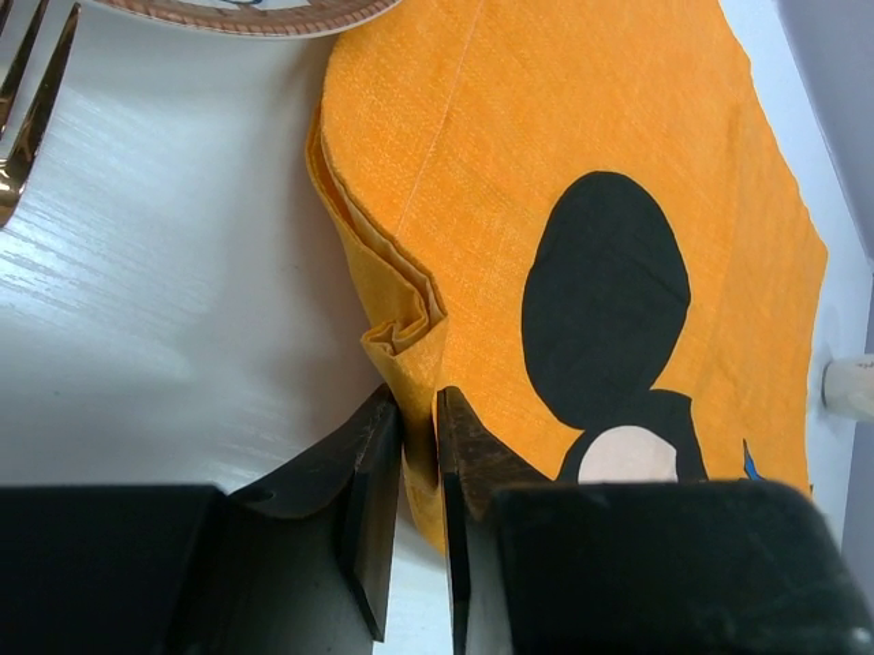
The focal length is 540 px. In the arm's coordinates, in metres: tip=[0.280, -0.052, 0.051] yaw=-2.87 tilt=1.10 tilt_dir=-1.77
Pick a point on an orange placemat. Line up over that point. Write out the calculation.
Orange placemat: pixel (545, 163)
Going straight down, the gripper lands at: (335, 386)
Error right in the picture ≈ 0.113 m
Error up in the picture ≈ 0.103 m
Picture right, in the arm's axes = (cos(yaw), sin(yaw)) = (cos(-2.87), sin(-2.87)) = (-0.963, -0.268)
Picture up, in the arm's axes = (-sin(yaw), cos(yaw)) = (0.268, -0.963)
Move = error right × picture right + error up × picture up = 0.113 × (-0.963, -0.268) + 0.103 × (0.268, -0.963) = (-0.081, -0.129) m
New position = tip + move = (0.280, -0.052) + (-0.081, -0.129) = (0.199, -0.181) m
Distance to move = √((-0.081)² + (-0.129)²) = 0.152 m
Lined up already (within 0.02 m)? 0.152 ≥ 0.02, so no
